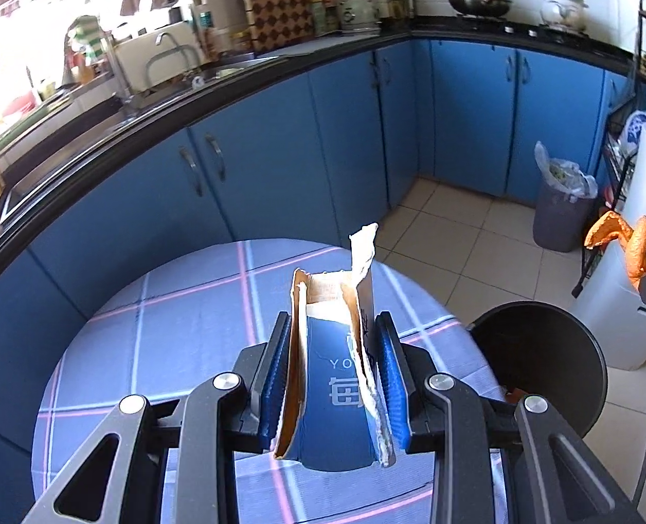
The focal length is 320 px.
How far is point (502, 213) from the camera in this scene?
4.182ft

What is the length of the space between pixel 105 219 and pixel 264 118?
16.10 inches

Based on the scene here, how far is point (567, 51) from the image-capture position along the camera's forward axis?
703 millimetres

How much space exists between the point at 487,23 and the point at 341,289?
5.186 ft

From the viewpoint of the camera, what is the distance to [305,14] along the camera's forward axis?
102.5 cm

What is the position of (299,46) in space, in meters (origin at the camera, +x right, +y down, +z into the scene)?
(-0.090, -0.748, 0.922)

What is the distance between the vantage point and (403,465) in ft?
0.702

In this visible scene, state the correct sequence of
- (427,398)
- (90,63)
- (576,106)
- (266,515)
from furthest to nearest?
(576,106) → (90,63) → (266,515) → (427,398)

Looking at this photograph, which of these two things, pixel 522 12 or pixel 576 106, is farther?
pixel 522 12

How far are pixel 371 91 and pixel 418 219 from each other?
607 millimetres

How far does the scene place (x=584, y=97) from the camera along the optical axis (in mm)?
770

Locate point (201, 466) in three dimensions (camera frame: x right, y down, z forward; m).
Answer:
(-0.024, 0.040, 0.049)

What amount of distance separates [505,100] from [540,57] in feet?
0.819

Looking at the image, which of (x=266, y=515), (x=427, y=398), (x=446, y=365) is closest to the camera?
(x=427, y=398)

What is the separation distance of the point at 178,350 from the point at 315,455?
0.308m

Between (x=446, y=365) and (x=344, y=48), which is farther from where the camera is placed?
(x=344, y=48)

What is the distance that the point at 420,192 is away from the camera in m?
1.477

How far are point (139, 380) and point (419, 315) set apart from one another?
327 mm

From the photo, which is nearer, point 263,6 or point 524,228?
point 263,6

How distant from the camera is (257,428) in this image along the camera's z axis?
6.6cm

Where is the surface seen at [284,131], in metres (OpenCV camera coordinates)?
(-0.096, -0.318, 0.726)

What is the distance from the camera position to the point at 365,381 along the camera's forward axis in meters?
0.089

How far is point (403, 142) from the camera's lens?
126.7cm
